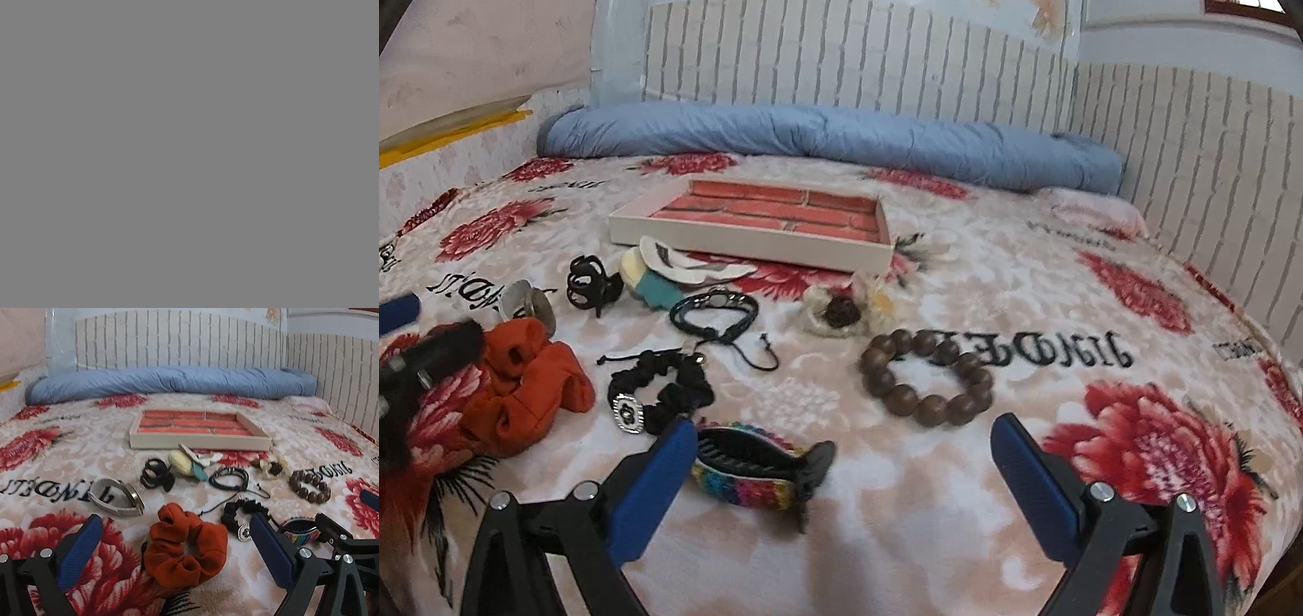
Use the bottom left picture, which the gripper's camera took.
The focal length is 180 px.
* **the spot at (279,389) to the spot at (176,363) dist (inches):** 30.7
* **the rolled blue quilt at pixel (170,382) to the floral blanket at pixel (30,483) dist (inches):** 33.1
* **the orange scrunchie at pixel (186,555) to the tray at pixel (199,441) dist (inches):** 10.4
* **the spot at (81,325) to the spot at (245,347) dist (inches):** 52.6
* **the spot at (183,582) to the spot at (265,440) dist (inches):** 14.3
